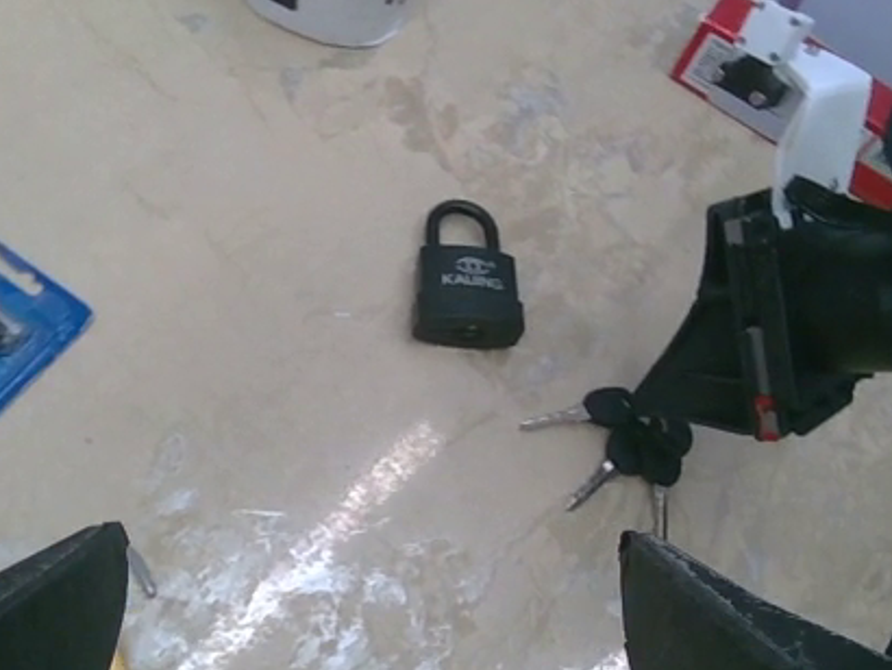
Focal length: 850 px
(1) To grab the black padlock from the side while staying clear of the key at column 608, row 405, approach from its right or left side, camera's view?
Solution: left
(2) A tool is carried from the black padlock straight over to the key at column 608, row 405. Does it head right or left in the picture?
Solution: right
